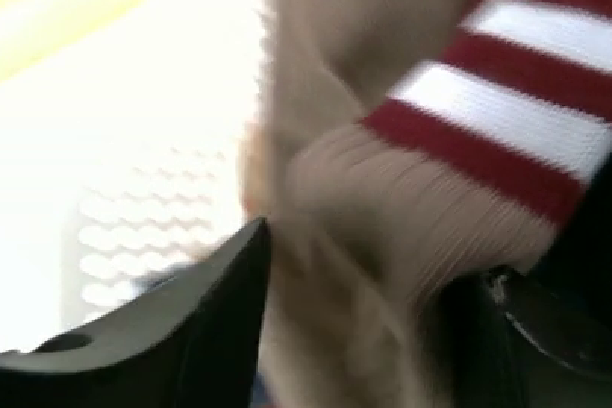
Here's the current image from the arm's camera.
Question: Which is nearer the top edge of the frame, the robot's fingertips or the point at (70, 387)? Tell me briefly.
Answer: The robot's fingertips are nearer the top of the frame than the point at (70, 387).

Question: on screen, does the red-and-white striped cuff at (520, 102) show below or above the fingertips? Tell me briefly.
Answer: The red-and-white striped cuff at (520, 102) appears above the fingertips in the 2D image.

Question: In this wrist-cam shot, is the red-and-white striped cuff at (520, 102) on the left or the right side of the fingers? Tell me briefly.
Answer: Confirmed: right.

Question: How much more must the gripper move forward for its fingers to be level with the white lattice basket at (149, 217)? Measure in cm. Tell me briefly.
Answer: Approx. 6.4 cm.

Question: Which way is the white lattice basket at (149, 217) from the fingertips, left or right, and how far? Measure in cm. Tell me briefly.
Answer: About 9.3 cm left.

